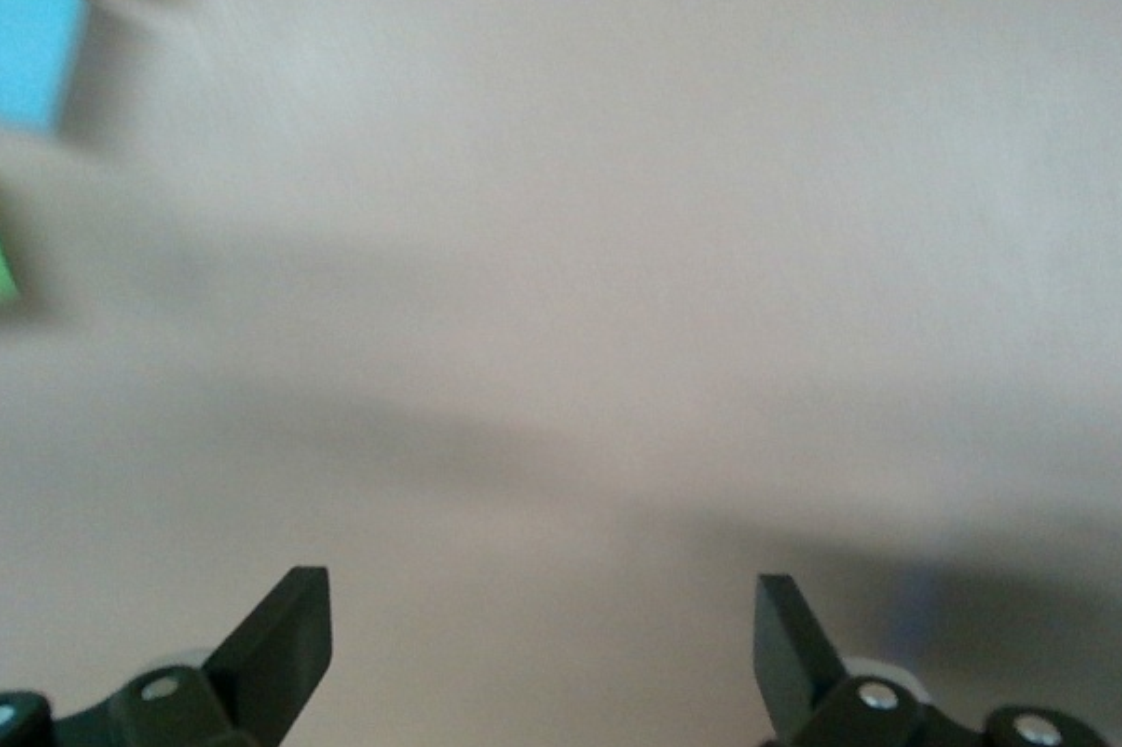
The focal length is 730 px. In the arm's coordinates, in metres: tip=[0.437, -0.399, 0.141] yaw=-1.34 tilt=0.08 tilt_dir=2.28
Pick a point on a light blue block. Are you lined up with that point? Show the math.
Light blue block: at (34, 2)
Where the gripper would land: (589, 439)
Gap right in the picture ≈ -0.210 m
Gap up in the picture ≈ 0.181 m
Picture right, in the arm's axes = (cos(yaw), sin(yaw)) = (cos(-1.34), sin(-1.34)) = (0.229, -0.973)
Picture up, in the arm's axes = (-sin(yaw), cos(yaw)) = (0.973, 0.229)
Move = gap right × picture right + gap up × picture up = -0.210 × (0.229, -0.973) + 0.181 × (0.973, 0.229) = (0.128, 0.246) m
Target = tip + move = (0.437, -0.399) + (0.128, 0.246) = (0.565, -0.153) m
Length of the move = √(0.128² + 0.246²) = 0.277 m
Lined up (within 0.02 m)? 0.277 ≥ 0.02, so no
